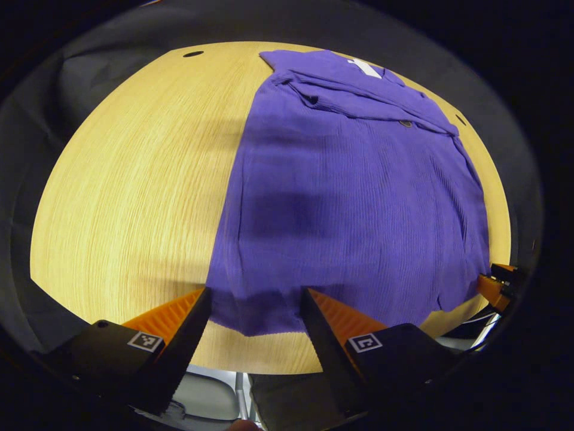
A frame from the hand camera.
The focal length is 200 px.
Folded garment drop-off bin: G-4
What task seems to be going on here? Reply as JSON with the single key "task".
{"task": "folding or handling a garment"}

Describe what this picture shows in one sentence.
A wide-angle view shows a purple garment lying on a light wood-grain table, with two dark gripper fingers with orange parts reaching in from the bottom.

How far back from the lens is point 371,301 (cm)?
14.3

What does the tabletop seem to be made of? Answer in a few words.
Light wood or wood-look laminate

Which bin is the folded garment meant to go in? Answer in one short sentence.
The folded garment should go in bin G-4.

